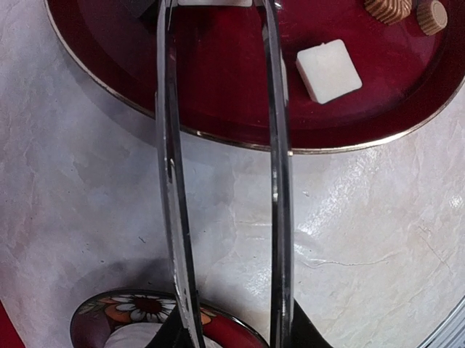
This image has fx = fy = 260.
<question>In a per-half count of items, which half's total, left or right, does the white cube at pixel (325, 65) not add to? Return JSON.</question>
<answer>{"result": "left"}</answer>
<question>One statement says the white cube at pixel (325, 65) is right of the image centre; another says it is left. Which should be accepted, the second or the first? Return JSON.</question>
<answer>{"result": "the first"}</answer>
